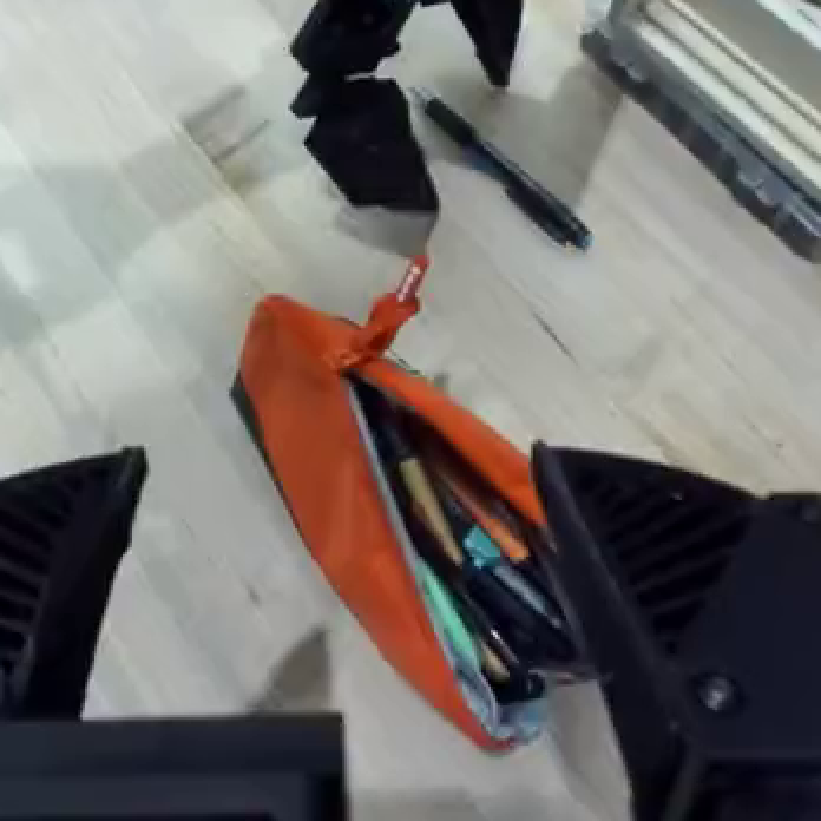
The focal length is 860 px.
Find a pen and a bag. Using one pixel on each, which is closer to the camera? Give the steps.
Pen: at (548, 211), depth: about 48.7 cm
Bag: at (324, 392), depth: about 38.1 cm
Depths: 38.1 < 48.7
Closer: bag
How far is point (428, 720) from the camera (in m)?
0.409
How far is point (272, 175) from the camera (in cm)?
52.1
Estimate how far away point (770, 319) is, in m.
0.464
